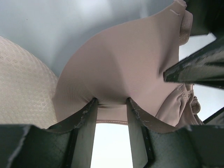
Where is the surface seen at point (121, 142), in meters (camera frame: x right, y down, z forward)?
(0.013, 0.094, 0.218)

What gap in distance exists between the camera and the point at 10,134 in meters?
0.033

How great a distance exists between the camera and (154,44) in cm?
13.5

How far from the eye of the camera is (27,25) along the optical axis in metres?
0.126

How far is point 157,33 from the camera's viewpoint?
13.3 centimetres

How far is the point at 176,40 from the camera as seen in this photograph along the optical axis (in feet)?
0.465

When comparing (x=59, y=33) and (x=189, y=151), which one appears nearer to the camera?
(x=189, y=151)

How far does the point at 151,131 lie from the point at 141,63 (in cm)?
8.8

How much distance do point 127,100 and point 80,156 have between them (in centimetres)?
7.8

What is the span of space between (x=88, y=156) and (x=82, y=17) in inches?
5.17

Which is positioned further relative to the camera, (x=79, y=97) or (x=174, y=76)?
(x=79, y=97)

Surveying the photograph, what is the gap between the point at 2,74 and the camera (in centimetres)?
12.4

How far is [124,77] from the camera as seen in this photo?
0.137m

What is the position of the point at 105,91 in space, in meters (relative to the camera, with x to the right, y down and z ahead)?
(-0.007, 0.008, 0.138)

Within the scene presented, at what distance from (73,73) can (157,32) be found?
90mm

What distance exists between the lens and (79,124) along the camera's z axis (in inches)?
3.10

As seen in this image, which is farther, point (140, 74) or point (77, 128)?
point (140, 74)
